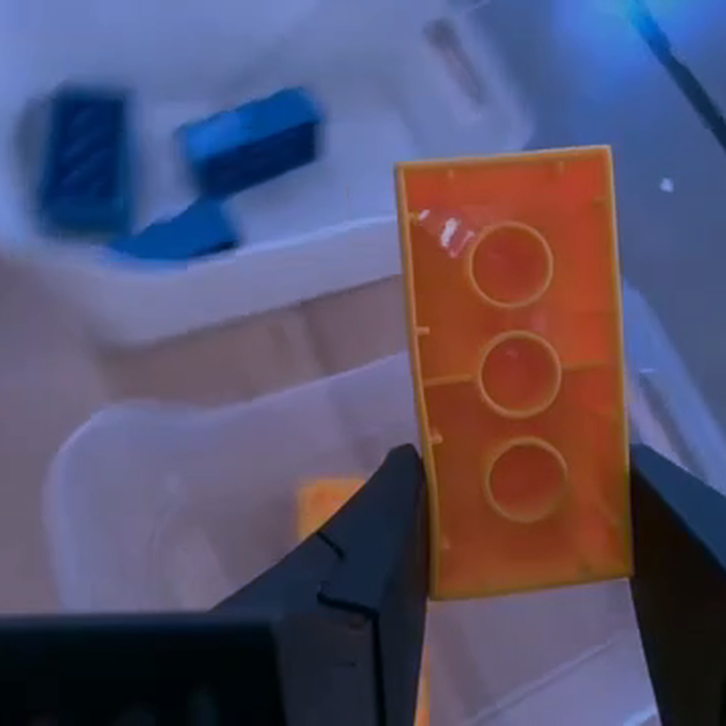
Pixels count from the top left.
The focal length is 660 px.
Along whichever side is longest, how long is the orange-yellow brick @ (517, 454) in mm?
About 62 mm
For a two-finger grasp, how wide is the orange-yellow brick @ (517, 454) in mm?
About 30 mm
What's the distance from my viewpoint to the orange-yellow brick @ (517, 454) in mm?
About 92 mm
